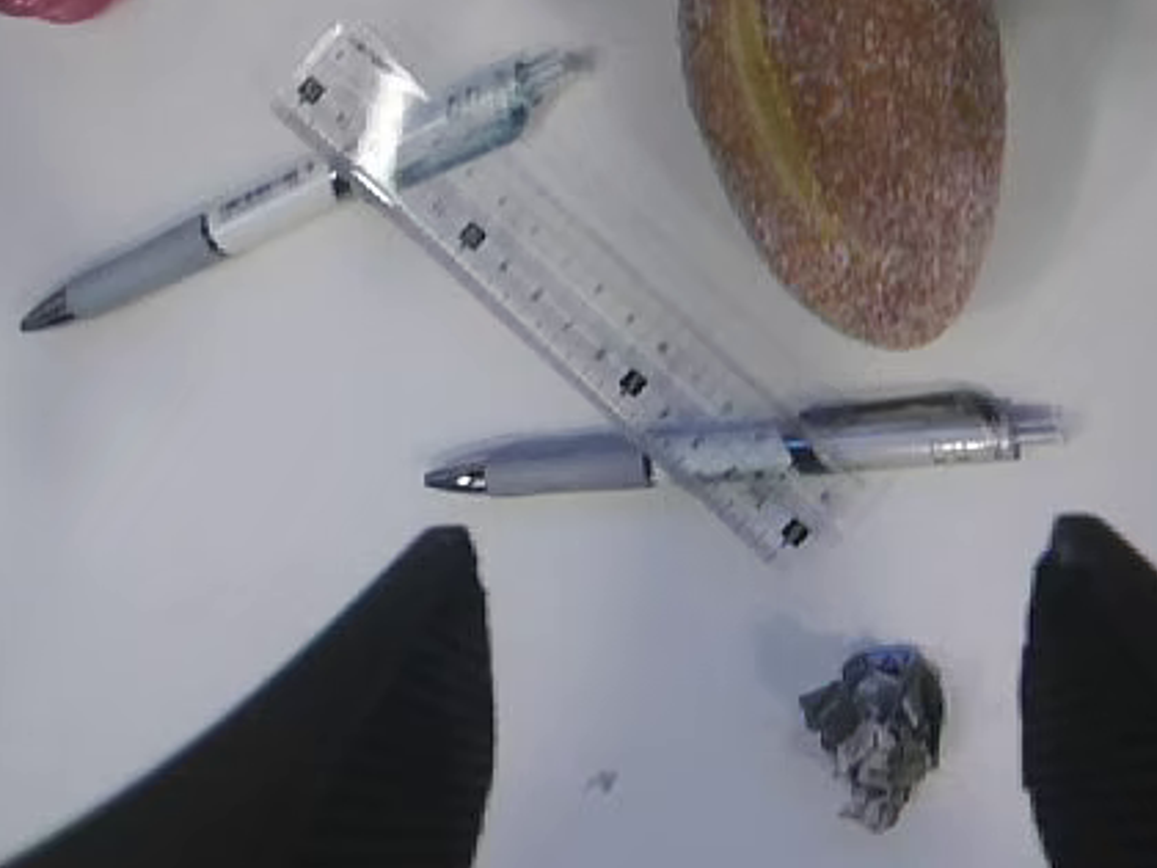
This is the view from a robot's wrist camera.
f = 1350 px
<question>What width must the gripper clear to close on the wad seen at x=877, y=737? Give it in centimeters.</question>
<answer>2.9</answer>
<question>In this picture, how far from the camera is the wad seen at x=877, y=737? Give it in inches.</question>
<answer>11.5</answer>
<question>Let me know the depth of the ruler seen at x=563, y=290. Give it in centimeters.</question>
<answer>31.0</answer>
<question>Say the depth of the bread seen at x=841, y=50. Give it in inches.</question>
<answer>9.7</answer>
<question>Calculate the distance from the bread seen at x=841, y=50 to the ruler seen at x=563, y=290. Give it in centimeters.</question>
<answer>9.8</answer>
